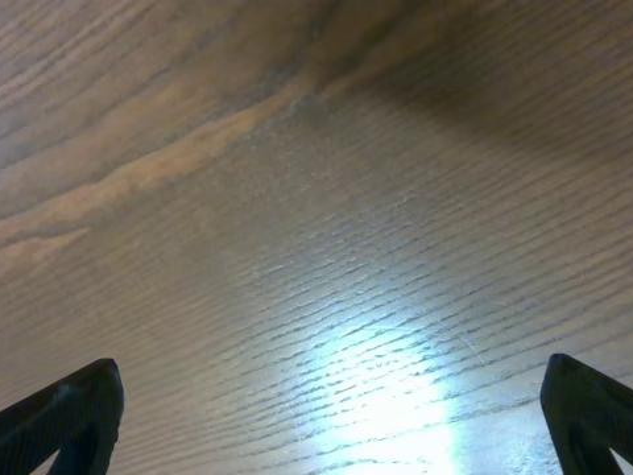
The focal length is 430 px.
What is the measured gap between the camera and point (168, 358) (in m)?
0.233

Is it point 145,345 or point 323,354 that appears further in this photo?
point 145,345

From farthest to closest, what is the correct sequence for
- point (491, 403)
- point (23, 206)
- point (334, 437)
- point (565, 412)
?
1. point (23, 206)
2. point (334, 437)
3. point (491, 403)
4. point (565, 412)

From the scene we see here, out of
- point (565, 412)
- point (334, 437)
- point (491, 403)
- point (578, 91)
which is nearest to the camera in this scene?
point (565, 412)

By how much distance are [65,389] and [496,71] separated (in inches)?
7.14

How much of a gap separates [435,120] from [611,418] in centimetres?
13.8

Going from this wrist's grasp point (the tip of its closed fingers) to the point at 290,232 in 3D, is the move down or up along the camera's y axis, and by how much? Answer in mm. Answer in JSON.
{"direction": "up", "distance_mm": 37}

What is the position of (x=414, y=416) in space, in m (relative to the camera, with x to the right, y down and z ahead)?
(0.048, 0.087, 0.206)

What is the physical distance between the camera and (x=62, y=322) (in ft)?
0.804

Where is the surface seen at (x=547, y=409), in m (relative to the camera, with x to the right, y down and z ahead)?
(0.051, 0.038, 0.092)

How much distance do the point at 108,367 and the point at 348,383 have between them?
0.460 ft

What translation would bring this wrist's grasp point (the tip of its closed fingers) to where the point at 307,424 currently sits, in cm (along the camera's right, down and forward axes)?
(-0.7, 6.1, 12.5)

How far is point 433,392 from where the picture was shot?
0.202 meters

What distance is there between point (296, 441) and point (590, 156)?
0.193m

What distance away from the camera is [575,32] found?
6.51 inches

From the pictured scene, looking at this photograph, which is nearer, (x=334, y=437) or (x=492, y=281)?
(x=492, y=281)

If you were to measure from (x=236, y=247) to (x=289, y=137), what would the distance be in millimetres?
59

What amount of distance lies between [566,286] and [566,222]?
0.028 m

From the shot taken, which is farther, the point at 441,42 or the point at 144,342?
the point at 144,342

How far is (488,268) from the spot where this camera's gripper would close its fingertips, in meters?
0.120

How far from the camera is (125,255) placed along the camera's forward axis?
228 millimetres

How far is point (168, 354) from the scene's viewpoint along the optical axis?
23.2cm

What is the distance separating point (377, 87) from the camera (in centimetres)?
18.6

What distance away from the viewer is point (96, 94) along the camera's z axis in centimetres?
21.7

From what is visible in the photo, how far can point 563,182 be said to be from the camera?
17.5 centimetres

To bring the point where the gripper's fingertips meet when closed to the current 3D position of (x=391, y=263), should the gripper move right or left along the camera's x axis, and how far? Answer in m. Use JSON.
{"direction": "right", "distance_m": 0.032}

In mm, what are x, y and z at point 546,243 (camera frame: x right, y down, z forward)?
(99, 3, 180)
